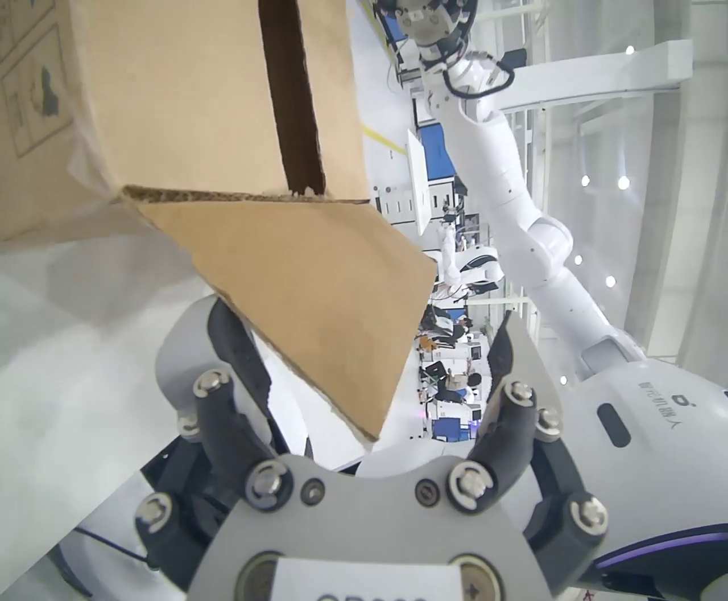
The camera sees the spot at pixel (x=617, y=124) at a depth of 14.4 feet.
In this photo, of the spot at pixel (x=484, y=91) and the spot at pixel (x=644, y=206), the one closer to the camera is the spot at pixel (x=484, y=91).
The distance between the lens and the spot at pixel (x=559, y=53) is 14.2 feet.
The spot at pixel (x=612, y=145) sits 15.0 feet from the camera.
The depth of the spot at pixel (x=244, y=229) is 0.4 feet.
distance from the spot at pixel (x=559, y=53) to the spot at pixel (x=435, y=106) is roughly 21.3 feet
